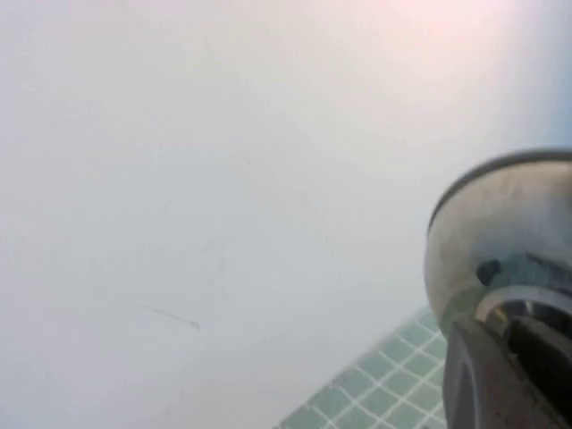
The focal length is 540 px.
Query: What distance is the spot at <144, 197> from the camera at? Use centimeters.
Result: Maybe 46.7cm.
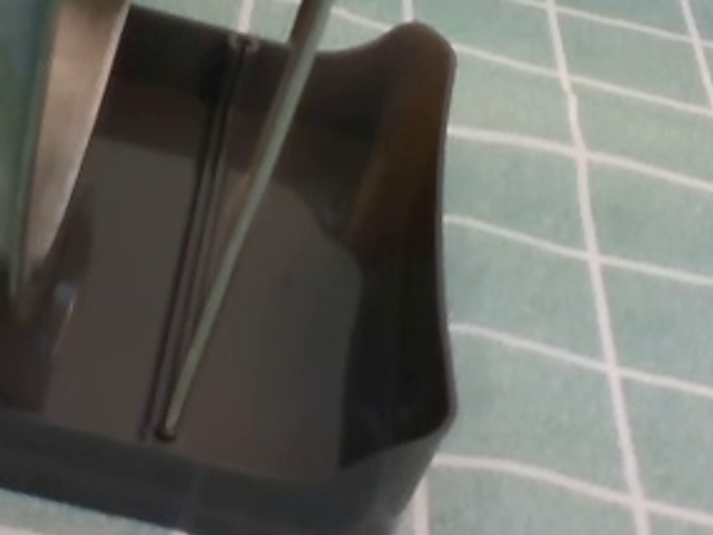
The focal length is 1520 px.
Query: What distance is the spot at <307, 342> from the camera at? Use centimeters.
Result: Maybe 35.1cm.
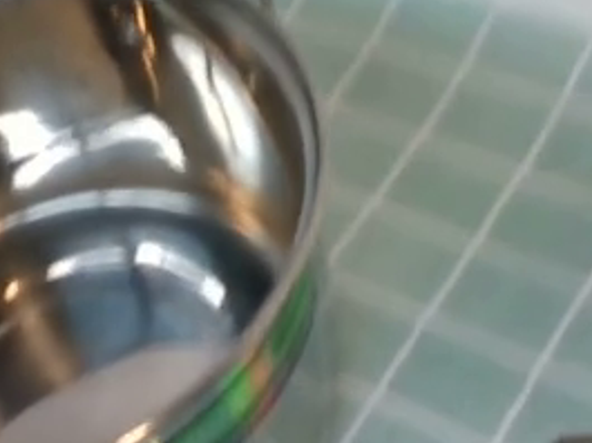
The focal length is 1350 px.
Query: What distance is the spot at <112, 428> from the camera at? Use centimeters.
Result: Maybe 53.6cm.
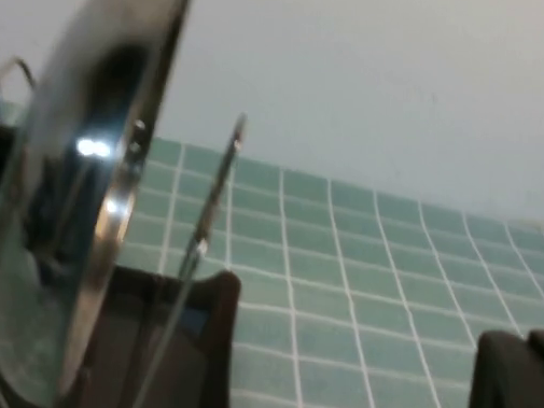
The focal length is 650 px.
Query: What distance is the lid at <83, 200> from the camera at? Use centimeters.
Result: Maybe 20.4cm.
